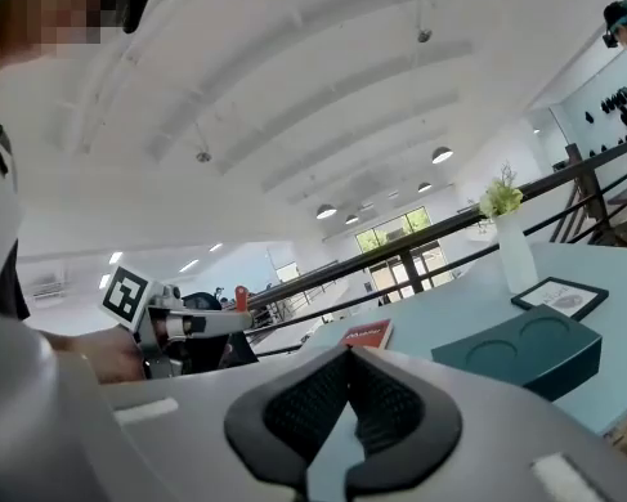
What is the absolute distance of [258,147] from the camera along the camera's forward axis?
3643 millimetres

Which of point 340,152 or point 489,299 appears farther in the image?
point 340,152

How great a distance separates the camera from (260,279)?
6098 mm

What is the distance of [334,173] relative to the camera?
526.2cm

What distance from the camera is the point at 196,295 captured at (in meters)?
0.960

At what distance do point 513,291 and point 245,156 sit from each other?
4.424 metres

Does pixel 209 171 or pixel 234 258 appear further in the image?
pixel 234 258

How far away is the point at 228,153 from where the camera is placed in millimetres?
3514

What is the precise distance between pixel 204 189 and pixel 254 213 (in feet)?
4.626

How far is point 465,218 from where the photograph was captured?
0.779 metres

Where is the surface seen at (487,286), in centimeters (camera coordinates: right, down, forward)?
(59.9, 12.7, 50.6)

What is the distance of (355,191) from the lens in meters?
6.211

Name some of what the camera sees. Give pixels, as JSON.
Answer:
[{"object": "box", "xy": [536, 350]}]

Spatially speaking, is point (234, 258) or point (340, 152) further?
point (234, 258)

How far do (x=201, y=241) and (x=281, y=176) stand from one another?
243.1cm

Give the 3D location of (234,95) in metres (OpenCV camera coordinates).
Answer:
(-1.246, -2.253, 2.405)

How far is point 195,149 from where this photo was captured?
296.2 cm

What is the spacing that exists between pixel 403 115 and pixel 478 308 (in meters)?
4.849
